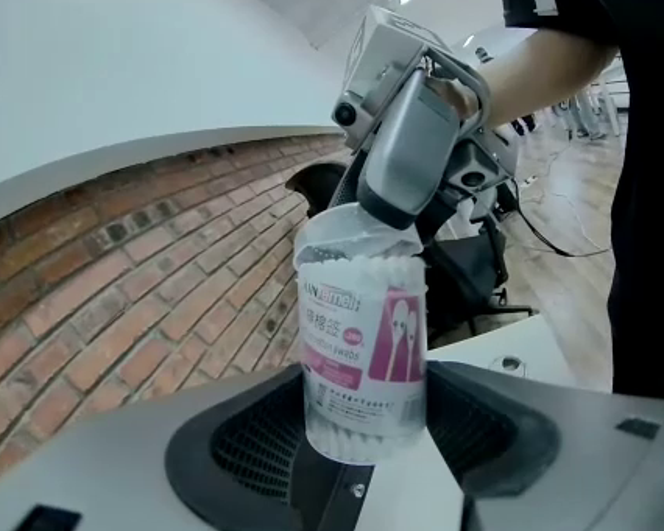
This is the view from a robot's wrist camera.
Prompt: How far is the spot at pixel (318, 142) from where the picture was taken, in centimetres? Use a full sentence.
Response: Relative to the camera, the spot at pixel (318, 142) sits at a depth of 150 cm.

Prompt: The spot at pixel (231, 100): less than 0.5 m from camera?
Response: No.

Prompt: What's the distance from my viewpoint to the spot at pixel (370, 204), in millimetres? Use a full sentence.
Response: From where the picture was taken, the spot at pixel (370, 204) is about 75 mm away.

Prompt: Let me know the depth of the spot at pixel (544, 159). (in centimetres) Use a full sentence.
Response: The distance between the lens and the spot at pixel (544, 159) is 191 cm.

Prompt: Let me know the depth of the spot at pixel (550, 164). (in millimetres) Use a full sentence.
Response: The range from the camera to the spot at pixel (550, 164) is 1789 mm.

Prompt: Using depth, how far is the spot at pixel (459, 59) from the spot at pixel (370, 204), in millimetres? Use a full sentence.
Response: The distance separating the spot at pixel (459, 59) and the spot at pixel (370, 204) is roughly 127 mm.

